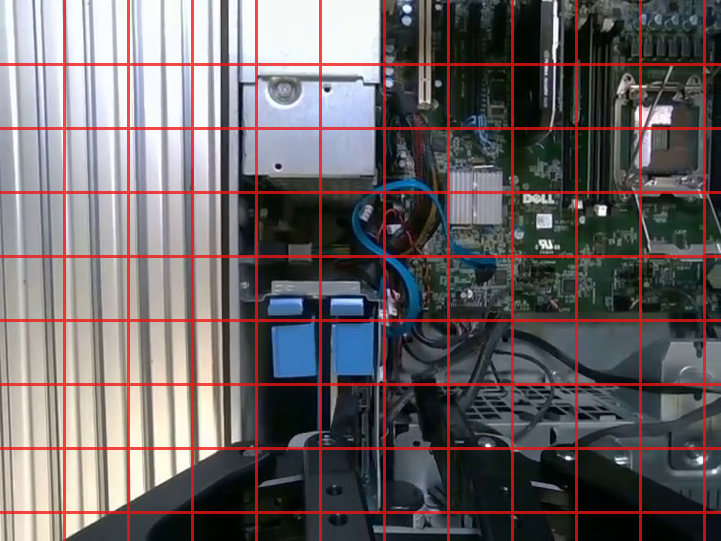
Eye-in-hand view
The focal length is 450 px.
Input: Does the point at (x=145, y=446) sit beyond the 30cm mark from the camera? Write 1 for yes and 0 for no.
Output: 1
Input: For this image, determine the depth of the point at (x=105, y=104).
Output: about 36.6cm
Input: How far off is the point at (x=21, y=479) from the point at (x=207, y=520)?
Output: about 39.7cm
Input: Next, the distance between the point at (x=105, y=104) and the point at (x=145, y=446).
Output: about 29.0cm
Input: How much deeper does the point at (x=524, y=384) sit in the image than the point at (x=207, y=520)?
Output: about 27.9cm
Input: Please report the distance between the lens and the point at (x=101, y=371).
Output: about 37.5cm
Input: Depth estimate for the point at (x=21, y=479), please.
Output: about 37.4cm
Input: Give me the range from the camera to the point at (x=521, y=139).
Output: about 35.6cm
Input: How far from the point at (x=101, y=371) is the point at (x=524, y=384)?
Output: about 35.7cm
